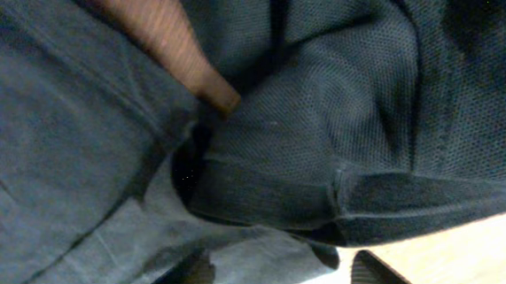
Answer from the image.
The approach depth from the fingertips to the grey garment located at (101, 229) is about 52 millimeters.
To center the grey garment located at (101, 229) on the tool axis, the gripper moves 98 millimeters left and 28 millimeters down.
